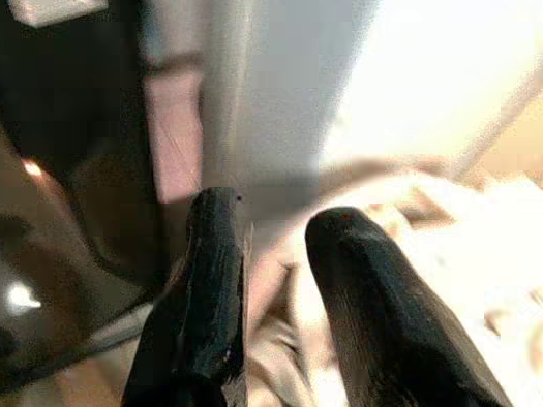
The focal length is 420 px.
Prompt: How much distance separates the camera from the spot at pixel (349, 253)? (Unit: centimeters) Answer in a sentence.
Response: The photo places the spot at pixel (349, 253) at a depth of 7.8 cm.

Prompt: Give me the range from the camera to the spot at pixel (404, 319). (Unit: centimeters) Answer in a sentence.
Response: Looking through the camera, the spot at pixel (404, 319) is about 6.3 cm away.

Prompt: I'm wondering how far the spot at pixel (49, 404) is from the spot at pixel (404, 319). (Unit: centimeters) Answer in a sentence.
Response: distance from the spot at pixel (404, 319) to the spot at pixel (49, 404) is roughly 97.9 cm

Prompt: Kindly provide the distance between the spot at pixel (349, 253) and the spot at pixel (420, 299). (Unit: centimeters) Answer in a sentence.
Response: The vector from the spot at pixel (349, 253) to the spot at pixel (420, 299) has a length of 1.6 cm.

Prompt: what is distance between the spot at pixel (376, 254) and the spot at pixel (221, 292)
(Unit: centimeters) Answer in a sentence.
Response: From the spot at pixel (376, 254) to the spot at pixel (221, 292) it is 2.8 cm.

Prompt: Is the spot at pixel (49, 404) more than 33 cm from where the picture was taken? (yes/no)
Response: yes

